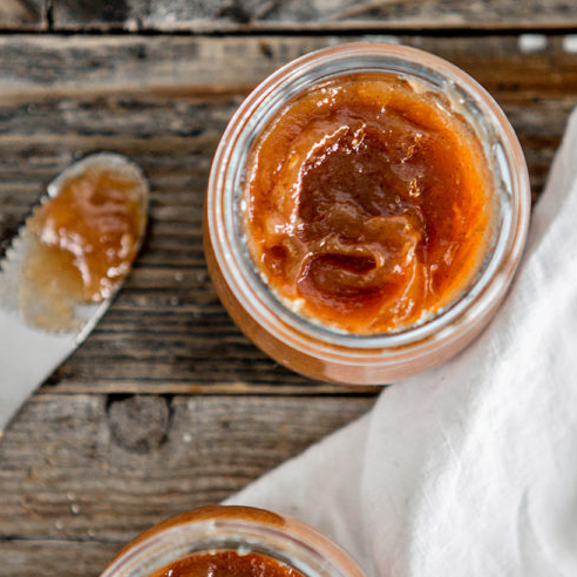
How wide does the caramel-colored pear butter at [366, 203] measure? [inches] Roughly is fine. 2
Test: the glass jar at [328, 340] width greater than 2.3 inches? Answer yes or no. yes
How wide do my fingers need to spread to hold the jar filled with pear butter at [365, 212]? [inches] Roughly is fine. 3
